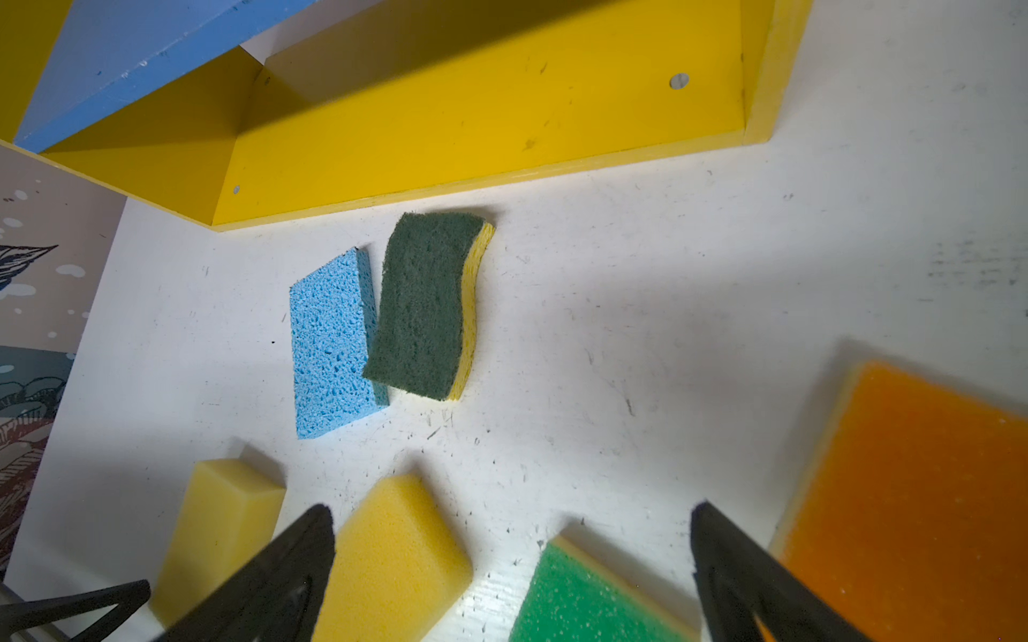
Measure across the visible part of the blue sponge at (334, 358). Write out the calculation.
Real size ≈ 12.0 cm
Opposite edges: (322, 267), (343, 425)
Apparent size = √((343 - 322)² + (425 - 267)²) = 159 px
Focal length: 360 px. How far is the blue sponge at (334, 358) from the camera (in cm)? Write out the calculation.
Depth = focal length × real size / apparent size = 360 × 12.0 / 159 = 27.2 cm
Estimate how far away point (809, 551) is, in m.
0.13
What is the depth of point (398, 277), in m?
0.24
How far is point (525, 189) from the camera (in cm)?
24.2
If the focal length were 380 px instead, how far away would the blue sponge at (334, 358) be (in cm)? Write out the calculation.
Depth = focal length × real size / apparent size = 380 × 12.0 / 159 = 28.7 cm
